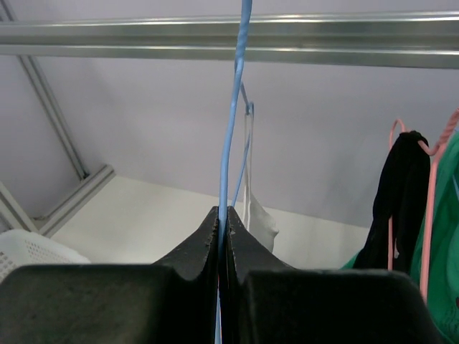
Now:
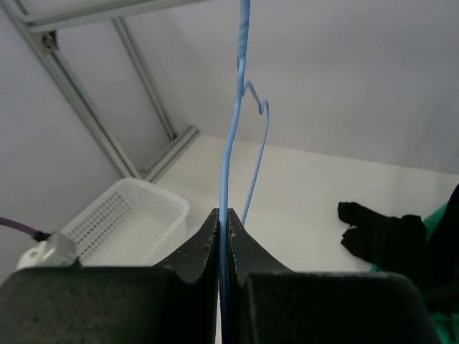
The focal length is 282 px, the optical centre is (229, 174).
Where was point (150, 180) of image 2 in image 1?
[47, 229]
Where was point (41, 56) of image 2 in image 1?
out of view
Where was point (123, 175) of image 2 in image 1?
[10, 226]
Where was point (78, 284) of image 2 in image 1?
on the gripper
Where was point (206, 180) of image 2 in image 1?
[118, 229]
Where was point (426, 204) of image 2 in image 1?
[335, 255]
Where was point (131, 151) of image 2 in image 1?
[27, 193]
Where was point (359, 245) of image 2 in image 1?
hidden
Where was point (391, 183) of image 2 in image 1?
[305, 234]
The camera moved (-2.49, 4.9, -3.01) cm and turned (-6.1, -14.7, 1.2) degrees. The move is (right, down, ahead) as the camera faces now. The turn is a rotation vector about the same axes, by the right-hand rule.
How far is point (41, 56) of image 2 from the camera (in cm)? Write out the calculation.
Match in image 1: out of view, so can't triangulate
Estimated depth ~ 55.6 cm
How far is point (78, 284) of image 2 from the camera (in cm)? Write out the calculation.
Match in image 1: it moves with the camera, so can't triangulate
Estimated depth ~ 3.3 cm
